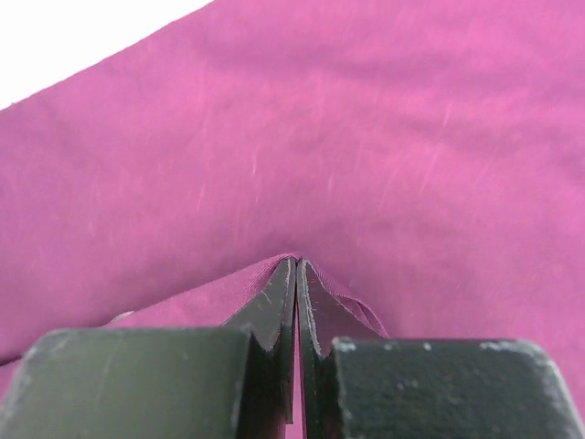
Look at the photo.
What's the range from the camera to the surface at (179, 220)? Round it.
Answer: 27 cm
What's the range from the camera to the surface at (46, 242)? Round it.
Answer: 29 cm
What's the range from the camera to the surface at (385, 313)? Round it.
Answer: 25 cm
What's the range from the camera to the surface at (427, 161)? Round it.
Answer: 24 cm
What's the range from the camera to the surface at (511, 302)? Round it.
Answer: 24 cm
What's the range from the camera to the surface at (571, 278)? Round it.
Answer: 23 cm
